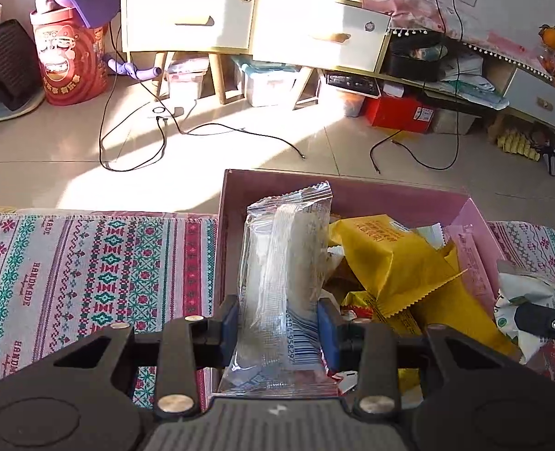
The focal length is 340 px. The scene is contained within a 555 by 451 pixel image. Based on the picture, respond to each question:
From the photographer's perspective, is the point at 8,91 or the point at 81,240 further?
the point at 8,91

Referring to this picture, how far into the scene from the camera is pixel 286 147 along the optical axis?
962 mm

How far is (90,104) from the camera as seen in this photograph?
38.67 inches

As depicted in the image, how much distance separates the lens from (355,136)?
1055 mm

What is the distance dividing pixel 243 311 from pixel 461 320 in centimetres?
16.1

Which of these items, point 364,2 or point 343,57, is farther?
point 343,57

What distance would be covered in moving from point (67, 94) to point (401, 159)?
1.131m

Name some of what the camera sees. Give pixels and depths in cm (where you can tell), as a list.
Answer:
- pink box [380,194]: 31.2 cm
- patterned cloth [58,279]: 23.2 cm
- clear-wrapped snack bar [283,274]
- red drum [70,59]: 86.2 cm

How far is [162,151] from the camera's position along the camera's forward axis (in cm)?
87.0

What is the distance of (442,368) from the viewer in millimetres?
70

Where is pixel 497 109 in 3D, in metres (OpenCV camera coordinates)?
(0.787, -0.414, 0.988)

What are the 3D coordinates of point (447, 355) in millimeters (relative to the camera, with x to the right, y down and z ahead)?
(44, 33, 76)

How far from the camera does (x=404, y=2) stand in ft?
2.707

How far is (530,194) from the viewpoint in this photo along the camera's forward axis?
42.52 inches

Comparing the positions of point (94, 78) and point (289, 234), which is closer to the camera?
point (289, 234)

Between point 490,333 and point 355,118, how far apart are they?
1.043 meters

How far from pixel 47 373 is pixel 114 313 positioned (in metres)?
0.183

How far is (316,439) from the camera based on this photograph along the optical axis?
51 millimetres
